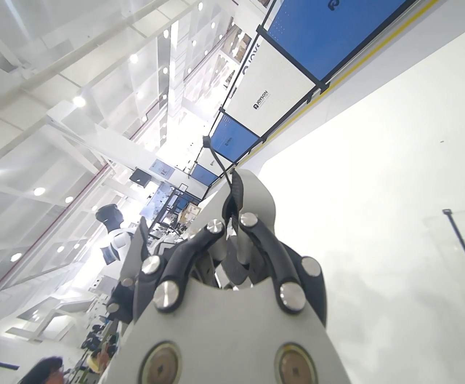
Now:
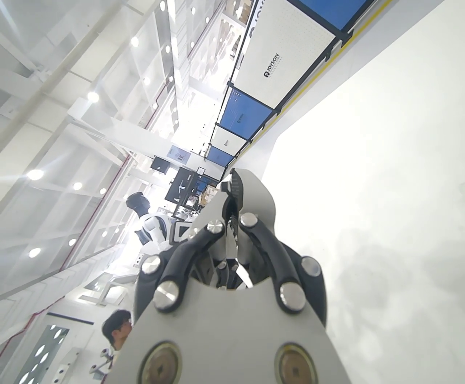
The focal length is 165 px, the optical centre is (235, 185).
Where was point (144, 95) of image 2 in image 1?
[134, 108]
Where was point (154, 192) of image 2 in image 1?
[128, 206]
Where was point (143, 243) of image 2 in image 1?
[107, 263]
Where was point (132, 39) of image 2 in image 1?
[131, 55]
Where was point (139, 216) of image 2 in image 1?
[109, 230]
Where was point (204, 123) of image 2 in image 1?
[192, 141]
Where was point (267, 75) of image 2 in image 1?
[256, 107]
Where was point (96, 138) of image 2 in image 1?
[73, 142]
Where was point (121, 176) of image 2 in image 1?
[93, 185]
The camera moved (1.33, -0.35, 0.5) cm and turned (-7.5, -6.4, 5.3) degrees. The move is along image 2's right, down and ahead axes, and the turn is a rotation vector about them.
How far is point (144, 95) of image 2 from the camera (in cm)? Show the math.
Match in image 1: (134, 108)
Lens distortion: small
Corrected for the turn = (134, 108) rotated by (7.5, 6.4, -5.3) degrees = (145, 95)
Parallax in x = 145 - 144 = 1 px, too small to triangulate
Depth by eye ≈ 473.4 cm
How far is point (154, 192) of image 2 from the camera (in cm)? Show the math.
Match in image 1: (128, 206)
Lens distortion: small
Corrected for the turn = (128, 206) rotated by (7.5, 6.4, -5.3) degrees = (155, 192)
Parallax in x = 155 - 154 = 1 px, too small to triangulate
Depth by eye ≈ 564.1 cm
